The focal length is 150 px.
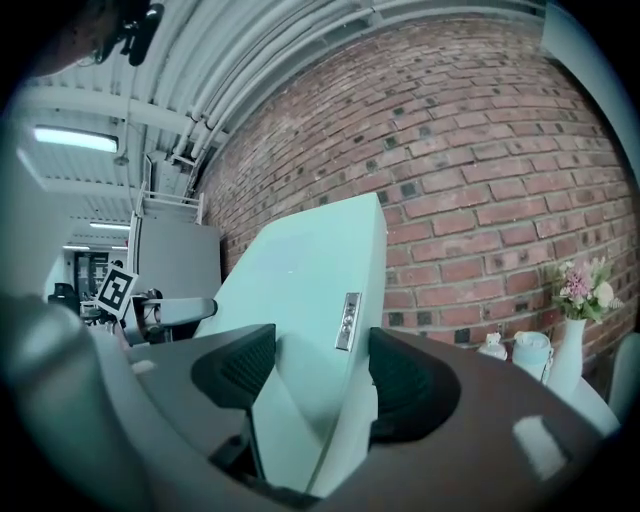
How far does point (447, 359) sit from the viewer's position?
0.133ft

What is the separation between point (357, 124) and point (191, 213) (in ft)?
5.706

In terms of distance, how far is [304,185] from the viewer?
56.8cm

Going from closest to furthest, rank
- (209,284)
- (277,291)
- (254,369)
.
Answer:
(254,369)
(277,291)
(209,284)

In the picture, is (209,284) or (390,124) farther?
(209,284)

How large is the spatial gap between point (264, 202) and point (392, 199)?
1.958ft

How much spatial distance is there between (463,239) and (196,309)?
528 mm

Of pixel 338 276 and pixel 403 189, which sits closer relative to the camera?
pixel 338 276

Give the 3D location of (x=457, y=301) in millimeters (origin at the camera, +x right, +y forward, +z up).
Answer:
(330, 289, -119)

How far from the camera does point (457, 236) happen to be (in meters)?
0.296

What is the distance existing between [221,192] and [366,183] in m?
1.239

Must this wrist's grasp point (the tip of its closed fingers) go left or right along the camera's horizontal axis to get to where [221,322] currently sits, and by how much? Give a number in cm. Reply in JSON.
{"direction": "left", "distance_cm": 9.8}

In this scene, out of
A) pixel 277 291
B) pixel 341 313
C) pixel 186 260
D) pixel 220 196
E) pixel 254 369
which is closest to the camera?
pixel 254 369

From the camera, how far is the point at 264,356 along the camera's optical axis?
0.075 metres

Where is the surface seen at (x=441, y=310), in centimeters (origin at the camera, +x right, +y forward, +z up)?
(29.8, 30.9, -14.5)

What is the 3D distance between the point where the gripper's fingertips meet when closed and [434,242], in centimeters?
37.0

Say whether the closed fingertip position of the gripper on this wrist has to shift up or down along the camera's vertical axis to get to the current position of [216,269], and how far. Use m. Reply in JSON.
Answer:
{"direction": "down", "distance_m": 0.050}

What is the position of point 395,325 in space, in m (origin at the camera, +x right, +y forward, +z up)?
(0.201, 0.371, -0.200)

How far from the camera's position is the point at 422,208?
344mm

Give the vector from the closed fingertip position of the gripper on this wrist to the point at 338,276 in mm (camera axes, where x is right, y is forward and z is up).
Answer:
(18, 0, 36)

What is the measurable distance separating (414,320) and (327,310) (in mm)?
371

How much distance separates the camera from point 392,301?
381 mm

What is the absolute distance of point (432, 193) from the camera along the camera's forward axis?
0.329m

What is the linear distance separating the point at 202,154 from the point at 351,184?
177.9cm

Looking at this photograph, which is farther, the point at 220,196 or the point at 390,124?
the point at 220,196

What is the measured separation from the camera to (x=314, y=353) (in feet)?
0.268

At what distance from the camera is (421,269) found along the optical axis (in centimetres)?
34.4
